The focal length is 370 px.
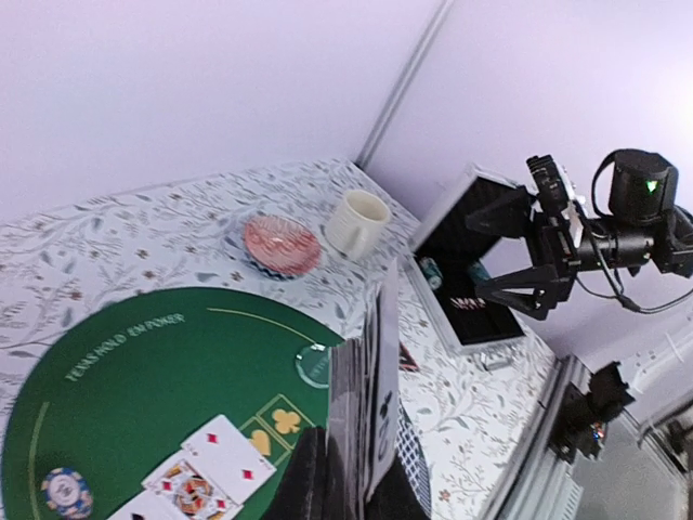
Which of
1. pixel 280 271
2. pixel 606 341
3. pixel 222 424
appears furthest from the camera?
pixel 606 341

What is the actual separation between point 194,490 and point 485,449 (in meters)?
0.398

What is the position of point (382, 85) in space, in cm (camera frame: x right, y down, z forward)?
(9.3, -40.6, 81.2)

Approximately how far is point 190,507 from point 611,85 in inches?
36.40

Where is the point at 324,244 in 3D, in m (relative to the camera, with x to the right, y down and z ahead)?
(-0.034, -0.020, 0.650)

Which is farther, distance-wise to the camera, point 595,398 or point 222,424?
point 595,398

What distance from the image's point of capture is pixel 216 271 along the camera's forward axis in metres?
0.505

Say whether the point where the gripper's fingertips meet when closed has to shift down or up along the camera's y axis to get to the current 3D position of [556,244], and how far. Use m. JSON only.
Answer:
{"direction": "up", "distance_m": 0.063}

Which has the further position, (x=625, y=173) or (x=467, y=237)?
(x=467, y=237)

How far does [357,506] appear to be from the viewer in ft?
0.226

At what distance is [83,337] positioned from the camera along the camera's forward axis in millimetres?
346

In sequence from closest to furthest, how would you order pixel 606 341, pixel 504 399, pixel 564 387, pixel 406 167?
pixel 504 399 → pixel 564 387 → pixel 606 341 → pixel 406 167

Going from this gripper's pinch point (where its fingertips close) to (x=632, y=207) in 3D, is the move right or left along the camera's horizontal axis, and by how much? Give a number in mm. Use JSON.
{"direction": "right", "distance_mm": 271}

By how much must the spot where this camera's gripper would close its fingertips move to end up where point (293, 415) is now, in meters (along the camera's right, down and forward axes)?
(-0.058, 0.133, 0.306)

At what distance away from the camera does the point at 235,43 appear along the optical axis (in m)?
0.486

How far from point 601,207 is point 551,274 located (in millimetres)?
499

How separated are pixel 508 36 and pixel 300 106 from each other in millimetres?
478

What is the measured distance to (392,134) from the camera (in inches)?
35.93

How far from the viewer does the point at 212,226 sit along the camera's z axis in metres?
0.566

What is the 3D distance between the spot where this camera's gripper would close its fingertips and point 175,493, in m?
0.301

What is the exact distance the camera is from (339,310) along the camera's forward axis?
0.553 metres

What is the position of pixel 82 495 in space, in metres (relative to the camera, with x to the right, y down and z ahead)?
(-0.217, 0.199, 0.208)

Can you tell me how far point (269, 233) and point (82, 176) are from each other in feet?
1.014

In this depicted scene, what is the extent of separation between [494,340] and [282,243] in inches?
15.72

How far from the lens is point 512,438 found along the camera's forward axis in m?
0.496

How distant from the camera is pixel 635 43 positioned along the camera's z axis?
0.477 metres

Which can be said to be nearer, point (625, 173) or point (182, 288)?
point (625, 173)
